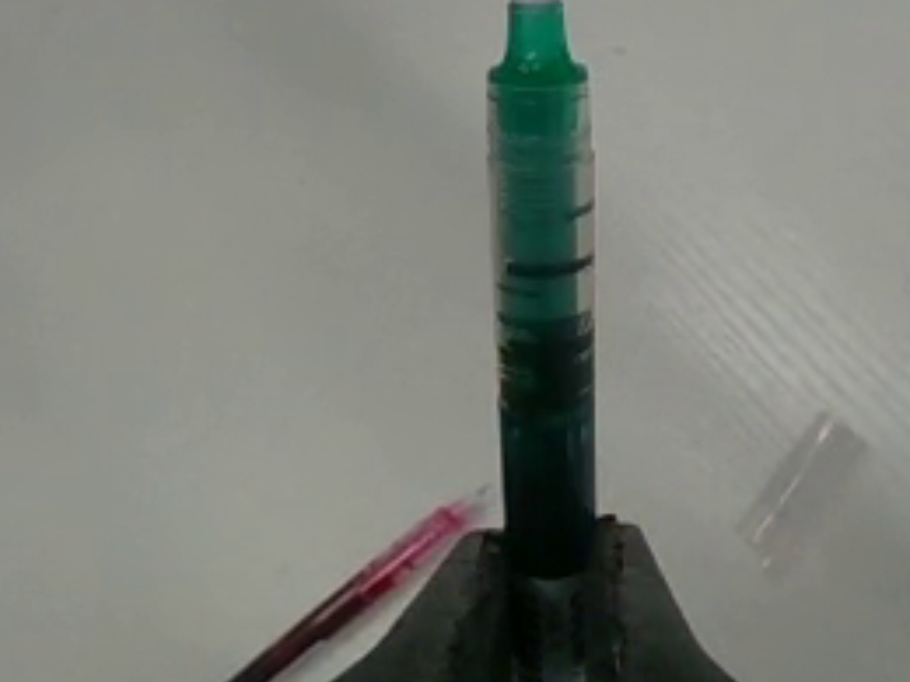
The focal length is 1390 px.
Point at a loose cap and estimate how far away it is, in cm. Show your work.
Position in the image: (796, 491)
Edge pixels: (756, 557), (849, 426)
Apparent size = sqrt((849 - 756)^2 + (557 - 426)^2) = 161 px
Actual size: about 4.2 cm
Distance from the camera = focal length * actual size / apparent size = 1390 * 4.2 / 161 = 36.3 cm
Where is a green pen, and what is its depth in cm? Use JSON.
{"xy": [544, 229], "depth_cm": 12.5}
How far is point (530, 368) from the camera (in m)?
0.13
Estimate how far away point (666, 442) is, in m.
0.38
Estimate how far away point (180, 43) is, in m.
0.49
